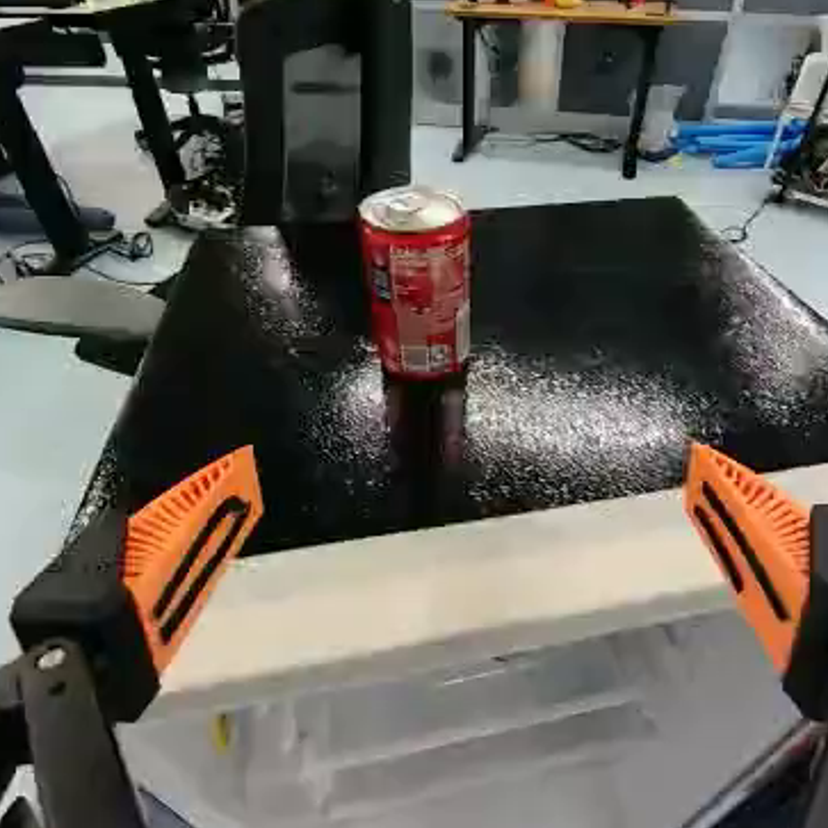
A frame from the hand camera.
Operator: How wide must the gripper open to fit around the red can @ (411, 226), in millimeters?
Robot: about 54 millimeters
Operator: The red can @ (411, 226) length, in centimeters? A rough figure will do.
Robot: about 11 centimeters
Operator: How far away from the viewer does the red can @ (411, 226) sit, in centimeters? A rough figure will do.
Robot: about 27 centimeters
